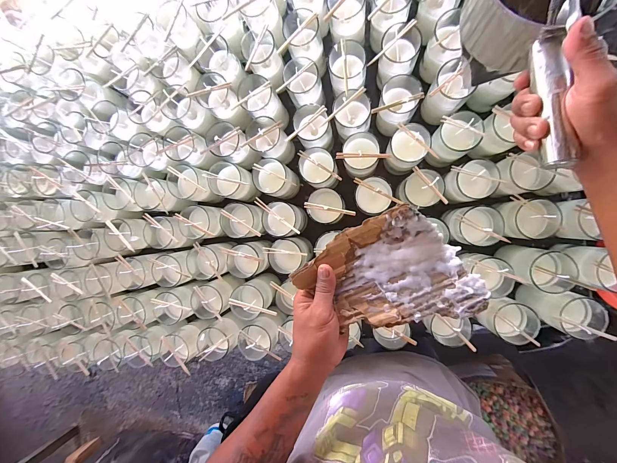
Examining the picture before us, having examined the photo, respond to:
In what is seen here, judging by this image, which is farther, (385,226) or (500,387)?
(500,387)

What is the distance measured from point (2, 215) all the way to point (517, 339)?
3.442ft

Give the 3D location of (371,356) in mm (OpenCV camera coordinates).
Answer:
(136, 270, 602)

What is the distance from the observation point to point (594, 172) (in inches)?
10.38

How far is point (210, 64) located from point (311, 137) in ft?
0.83

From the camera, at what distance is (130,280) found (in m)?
0.60

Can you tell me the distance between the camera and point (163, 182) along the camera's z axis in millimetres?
554

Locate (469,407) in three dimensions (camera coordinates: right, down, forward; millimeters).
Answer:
(282, 309, 486)

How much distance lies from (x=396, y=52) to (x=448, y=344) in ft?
1.69

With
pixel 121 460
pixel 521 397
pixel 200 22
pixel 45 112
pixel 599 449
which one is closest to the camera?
pixel 200 22

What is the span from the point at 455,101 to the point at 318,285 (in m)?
0.41

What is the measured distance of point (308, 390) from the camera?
31.9 cm

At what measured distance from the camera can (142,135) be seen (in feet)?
1.82

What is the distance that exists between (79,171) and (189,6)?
1.310 feet

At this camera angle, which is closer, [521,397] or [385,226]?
[385,226]

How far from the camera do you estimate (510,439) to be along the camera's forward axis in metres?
1.00

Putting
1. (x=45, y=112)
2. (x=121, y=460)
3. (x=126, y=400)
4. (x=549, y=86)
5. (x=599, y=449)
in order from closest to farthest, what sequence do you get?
(x=549, y=86), (x=45, y=112), (x=599, y=449), (x=121, y=460), (x=126, y=400)

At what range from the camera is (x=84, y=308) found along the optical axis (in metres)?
0.61

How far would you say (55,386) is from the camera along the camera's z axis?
1474 millimetres

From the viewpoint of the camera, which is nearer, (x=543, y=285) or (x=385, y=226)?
(x=385, y=226)

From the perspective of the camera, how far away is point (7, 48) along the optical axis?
62.1 cm

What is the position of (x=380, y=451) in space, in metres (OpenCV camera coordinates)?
(0.081, 0.248, 0.312)

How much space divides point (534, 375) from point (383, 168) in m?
1.33
